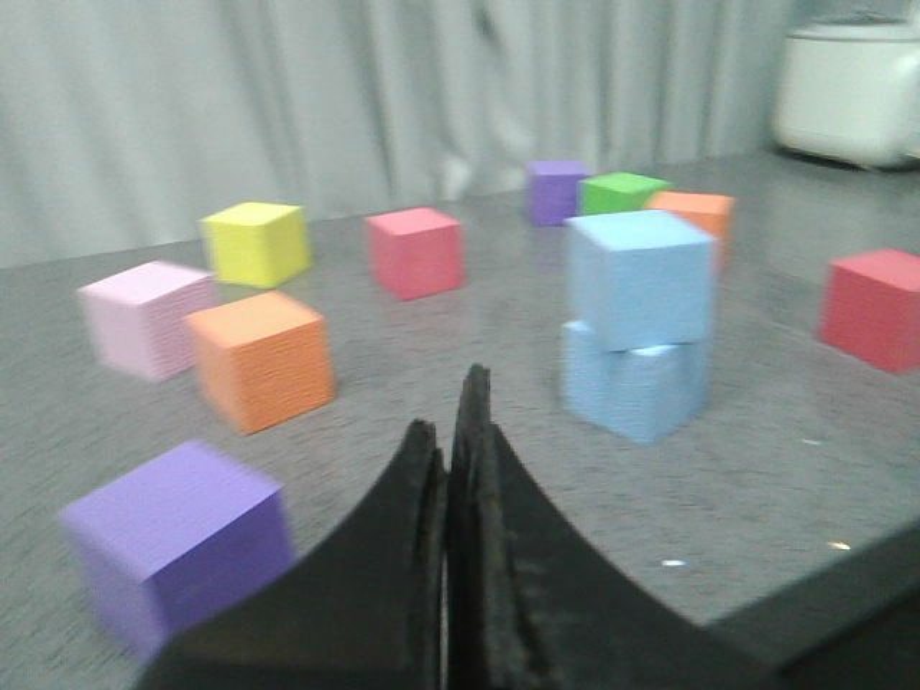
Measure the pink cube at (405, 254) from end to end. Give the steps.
Real span: about 8.4 cm
Endpoints: (371, 259), (462, 246)
Span in the image = sqrt((462 - 371)^2 + (259 - 246)^2) = 92 px
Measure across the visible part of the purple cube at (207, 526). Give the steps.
Real span: about 8.5 cm
Endpoints: (89, 591), (280, 487)
Span in the image = sqrt((280 - 89)^2 + (591 - 487)^2) = 217 px
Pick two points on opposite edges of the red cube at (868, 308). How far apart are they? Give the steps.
Real span: about 7.7 cm
Endpoints: (868, 253), (868, 361)
Span in the image = 361 - 253 = 108 px
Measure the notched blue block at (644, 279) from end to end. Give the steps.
Real span: about 8.1 cm
Endpoints: (568, 281), (713, 278)
Span in the image = sqrt((713 - 568)^2 + (281 - 278)^2) = 145 px
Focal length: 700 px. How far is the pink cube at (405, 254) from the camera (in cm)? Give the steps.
Distance from the camera = focal length * real span / span in the image = 700 * 8.4 / 92 = 63.9 cm
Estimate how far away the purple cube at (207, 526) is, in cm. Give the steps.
Distance from the camera = focal length * real span / span in the image = 700 * 8.5 / 217 = 27.4 cm
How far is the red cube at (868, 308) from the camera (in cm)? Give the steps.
Distance from the camera = focal length * real span / span in the image = 700 * 7.7 / 108 = 49.9 cm
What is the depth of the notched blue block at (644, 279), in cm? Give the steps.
Distance from the camera = focal length * real span / span in the image = 700 * 8.1 / 145 = 39.1 cm
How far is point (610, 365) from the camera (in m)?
0.402
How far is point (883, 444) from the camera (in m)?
0.400
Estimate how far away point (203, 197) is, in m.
0.762
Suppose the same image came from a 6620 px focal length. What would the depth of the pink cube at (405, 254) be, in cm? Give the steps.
Distance from the camera = focal length * real span / span in the image = 6620 * 8.4 / 92 = 604.4 cm
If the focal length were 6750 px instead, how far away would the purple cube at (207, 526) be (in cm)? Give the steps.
Distance from the camera = focal length * real span / span in the image = 6750 * 8.5 / 217 = 264.4 cm
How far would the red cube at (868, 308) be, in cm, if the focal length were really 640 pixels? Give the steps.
Distance from the camera = focal length * real span / span in the image = 640 * 7.7 / 108 = 45.6 cm
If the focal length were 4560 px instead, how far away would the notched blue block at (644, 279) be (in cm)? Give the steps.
Distance from the camera = focal length * real span / span in the image = 4560 * 8.1 / 145 = 254.7 cm
